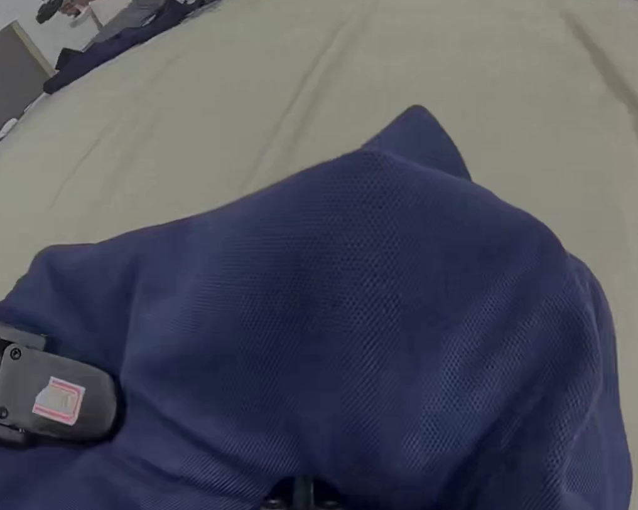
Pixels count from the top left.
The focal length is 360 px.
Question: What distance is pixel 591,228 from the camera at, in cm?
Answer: Estimated at 14 centimetres.

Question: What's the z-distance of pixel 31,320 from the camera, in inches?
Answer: The depth is 6 inches.

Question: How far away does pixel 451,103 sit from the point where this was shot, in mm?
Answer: It's roughly 218 millimetres from the lens.

